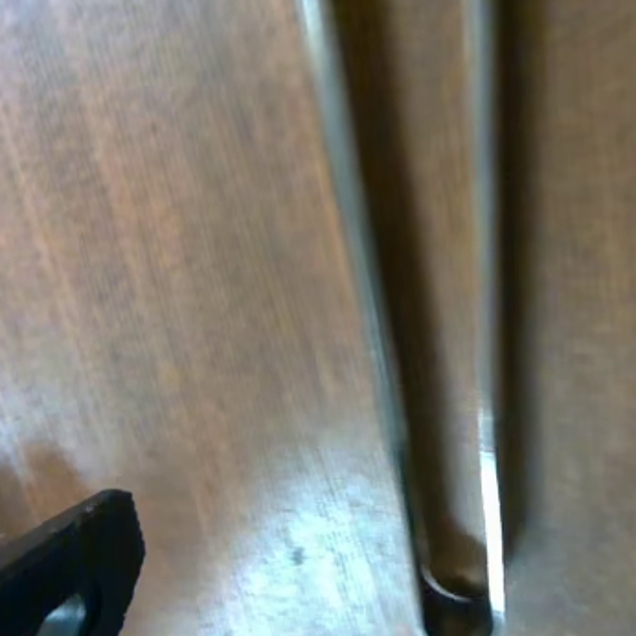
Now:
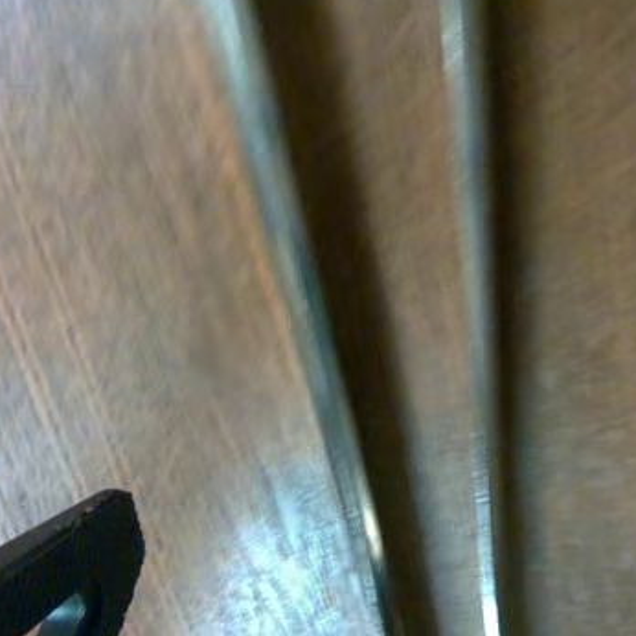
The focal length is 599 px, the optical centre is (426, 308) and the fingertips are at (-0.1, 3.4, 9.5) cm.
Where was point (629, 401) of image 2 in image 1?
[616, 295]
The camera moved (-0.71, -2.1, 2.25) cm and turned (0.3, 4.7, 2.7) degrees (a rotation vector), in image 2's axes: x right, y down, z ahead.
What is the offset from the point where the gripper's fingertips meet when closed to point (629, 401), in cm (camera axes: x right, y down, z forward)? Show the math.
Match in image 1: (616, 295)
Lens distortion: small
With the camera's turn undone = (616, 295) rotated by (-0.3, -4.7, -2.7) degrees = (562, 291)
Shift in y = 291 - 401 = -110 px
Pixels from centre = 291 - 308 = -17 px
Depth = (focal length · move down - pixels from centre · move ahead) / shift = (599 · (-2.1) - (-17) · 2.25) / (-110) = (-1257.9 - (-38.25)) / (-110) = -1219.65 / (-110) = 11.1 cm
Right of the camera = (x - centre x) · depth / focal length = (629 - 426) · 11.1 / 599 = 3.8 cm
Down from the camera = (y - centre y) · depth / focal length = (401 - 308) · 11.1 / 599 = 1.7 cm
From the fingertips = (right, down, depth) - fingertips = (3.8, 1.7, 11.1) - (-0.1, 3.4, 9.5) = (3.9, -1.7, 1.6) cm
If I closed now, would that point be between the fingertips? no
